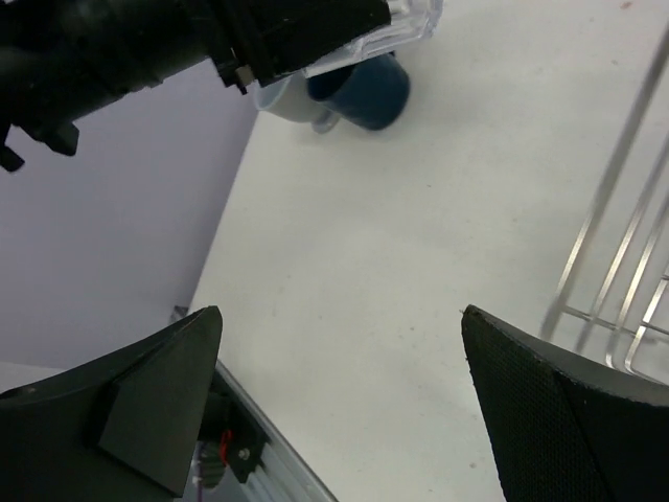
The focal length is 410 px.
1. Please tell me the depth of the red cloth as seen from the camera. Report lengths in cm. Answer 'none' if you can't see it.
none
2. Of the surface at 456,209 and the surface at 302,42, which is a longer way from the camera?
the surface at 456,209
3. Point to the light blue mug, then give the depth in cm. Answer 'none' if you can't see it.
282,103, 50.2 centimeters
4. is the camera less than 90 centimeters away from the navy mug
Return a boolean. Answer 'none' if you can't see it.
true
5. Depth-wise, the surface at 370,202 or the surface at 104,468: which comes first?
the surface at 104,468
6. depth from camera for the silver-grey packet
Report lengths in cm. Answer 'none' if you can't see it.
none
